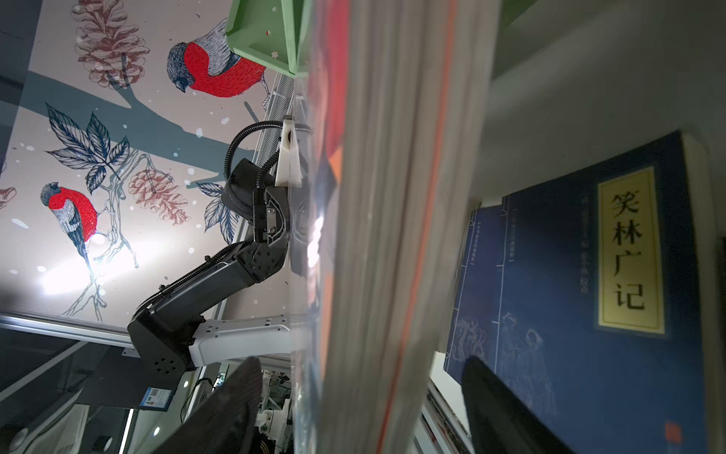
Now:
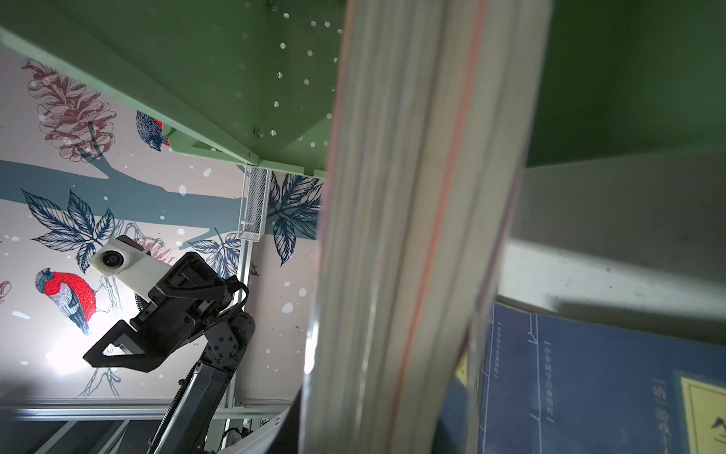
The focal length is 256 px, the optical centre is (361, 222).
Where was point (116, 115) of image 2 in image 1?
[149, 52]
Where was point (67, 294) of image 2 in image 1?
[70, 211]
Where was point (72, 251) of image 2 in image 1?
[82, 170]
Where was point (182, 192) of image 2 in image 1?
[199, 134]
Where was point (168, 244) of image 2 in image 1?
[177, 181]
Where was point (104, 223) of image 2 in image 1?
[119, 149]
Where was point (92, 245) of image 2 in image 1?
[103, 168]
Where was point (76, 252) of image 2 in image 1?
[87, 172]
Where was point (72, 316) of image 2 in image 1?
[70, 233]
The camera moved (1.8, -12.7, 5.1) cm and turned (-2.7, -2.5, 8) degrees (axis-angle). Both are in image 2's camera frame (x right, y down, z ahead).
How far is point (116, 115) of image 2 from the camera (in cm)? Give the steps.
Same point in image 1: (149, 52)
Lens distortion: small, but non-square pixels can throw off triangulation
Depth ≈ 62.8 cm
